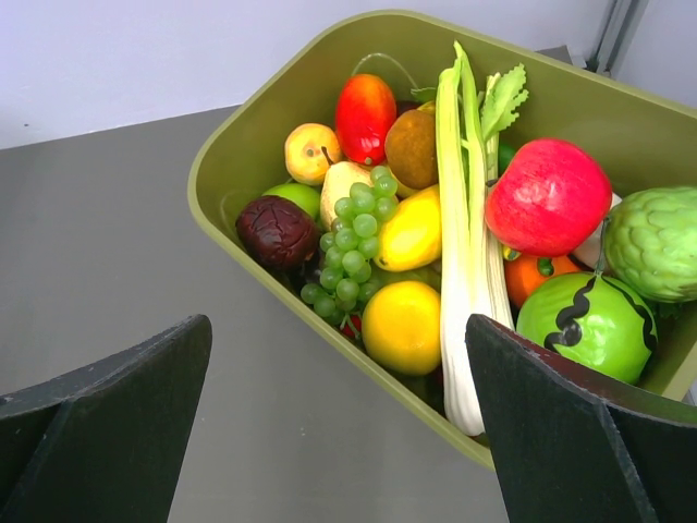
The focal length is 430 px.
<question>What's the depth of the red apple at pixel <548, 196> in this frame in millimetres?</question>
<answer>262 mm</answer>
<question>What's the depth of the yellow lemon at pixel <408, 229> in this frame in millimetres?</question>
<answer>341 mm</answer>
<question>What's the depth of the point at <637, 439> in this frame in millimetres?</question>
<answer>63 mm</answer>
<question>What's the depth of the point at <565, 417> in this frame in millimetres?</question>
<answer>83 mm</answer>
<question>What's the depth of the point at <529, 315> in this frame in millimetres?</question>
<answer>282 mm</answer>
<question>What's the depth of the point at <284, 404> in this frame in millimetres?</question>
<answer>432 mm</answer>
